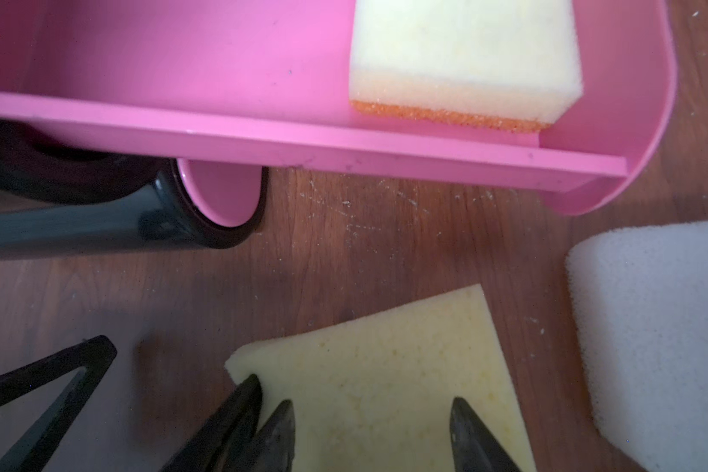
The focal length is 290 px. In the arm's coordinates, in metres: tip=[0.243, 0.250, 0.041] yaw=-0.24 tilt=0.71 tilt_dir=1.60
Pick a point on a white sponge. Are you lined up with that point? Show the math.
White sponge: at (689, 347)
Spot straight below the gripper: (392, 393)
Offset right in the image ≈ 0.097 m
Offset up in the image ≈ 0.023 m
Image right, in the arm's axes = (cos(yaw), sin(yaw)) = (cos(-0.24), sin(-0.24)) = (0.971, -0.238)
Image up, in the arm's axes = (-sin(yaw), cos(yaw)) = (0.238, 0.971)
Move = offset right × image right + offset up × image up = 0.097 × (0.971, -0.238) + 0.023 × (0.238, 0.971) = (0.100, -0.001) m
Target = tip + move = (0.243, 0.250) + (0.100, -0.001) = (0.343, 0.249) m
Length of the move = √(0.100² + (-0.001)²) = 0.100 m
Lined up (within 0.02 m)? 0.100 ≥ 0.02, so no
